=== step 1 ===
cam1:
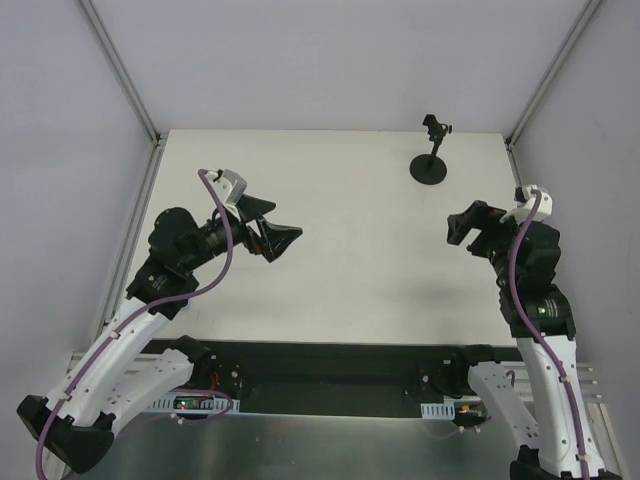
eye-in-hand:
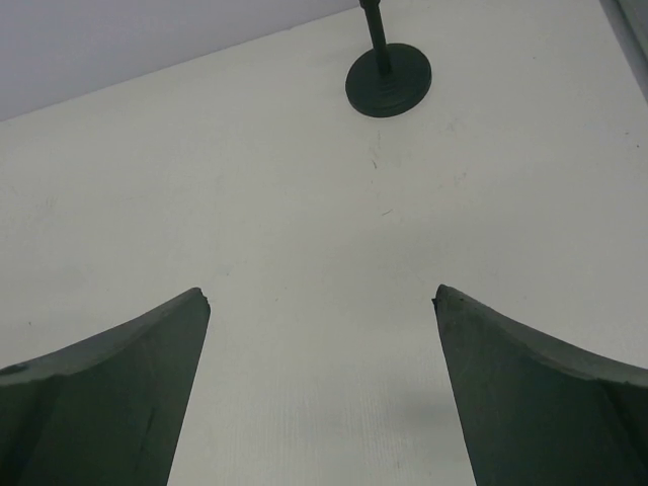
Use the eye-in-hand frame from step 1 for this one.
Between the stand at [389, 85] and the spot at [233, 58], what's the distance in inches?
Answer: 11.3 inches
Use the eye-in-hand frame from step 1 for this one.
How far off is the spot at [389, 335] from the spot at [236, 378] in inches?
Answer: 6.8 inches
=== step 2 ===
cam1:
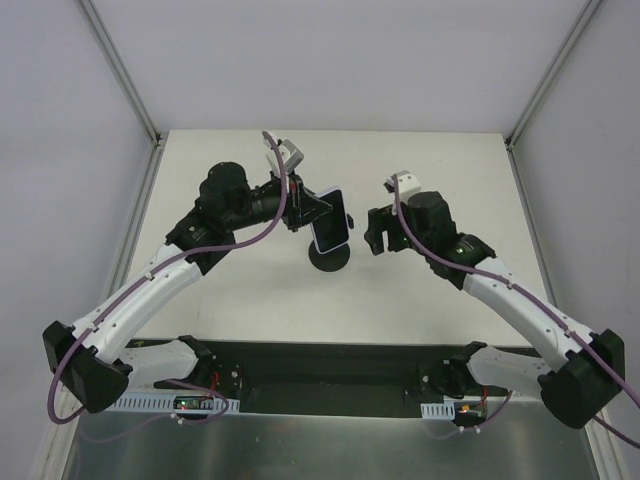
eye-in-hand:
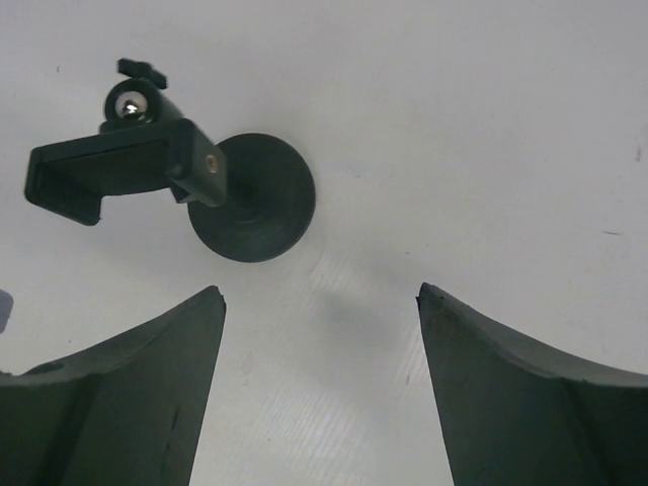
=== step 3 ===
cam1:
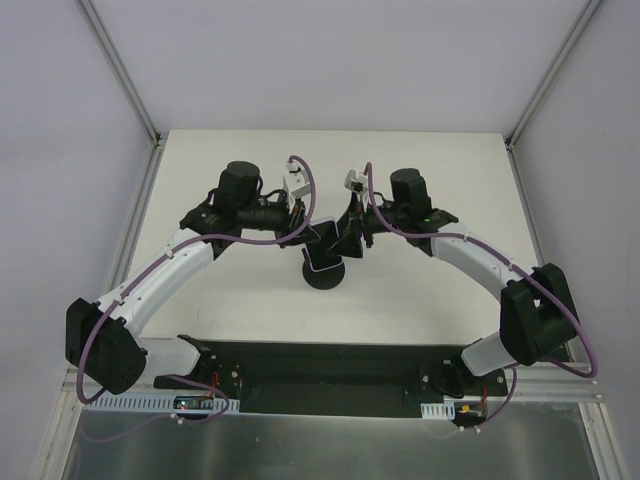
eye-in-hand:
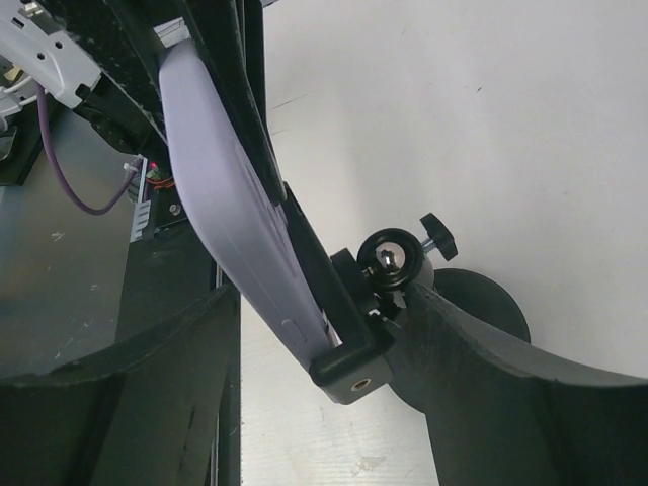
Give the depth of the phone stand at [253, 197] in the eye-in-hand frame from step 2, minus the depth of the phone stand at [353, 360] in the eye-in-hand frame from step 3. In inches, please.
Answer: 8.0 inches
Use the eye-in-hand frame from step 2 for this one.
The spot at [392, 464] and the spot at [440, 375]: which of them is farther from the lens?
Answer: the spot at [392, 464]
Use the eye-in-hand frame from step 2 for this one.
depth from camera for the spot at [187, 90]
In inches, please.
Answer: 14.6 inches
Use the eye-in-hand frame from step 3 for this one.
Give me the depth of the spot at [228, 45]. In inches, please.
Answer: 3.9 inches
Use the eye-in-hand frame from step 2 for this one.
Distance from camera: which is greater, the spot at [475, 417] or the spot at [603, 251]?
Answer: the spot at [603, 251]
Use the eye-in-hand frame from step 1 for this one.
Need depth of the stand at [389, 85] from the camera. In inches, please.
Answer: 19.7 inches
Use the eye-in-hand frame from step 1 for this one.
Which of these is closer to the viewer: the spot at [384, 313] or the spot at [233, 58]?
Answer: the spot at [384, 313]
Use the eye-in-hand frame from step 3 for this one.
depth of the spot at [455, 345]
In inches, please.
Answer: 3.8 inches
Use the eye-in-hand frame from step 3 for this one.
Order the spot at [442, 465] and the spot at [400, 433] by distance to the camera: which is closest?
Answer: the spot at [442, 465]
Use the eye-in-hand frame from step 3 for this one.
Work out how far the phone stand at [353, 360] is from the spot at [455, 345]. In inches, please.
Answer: 1.5 inches
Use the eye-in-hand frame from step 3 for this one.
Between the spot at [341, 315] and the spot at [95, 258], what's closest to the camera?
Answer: the spot at [341, 315]
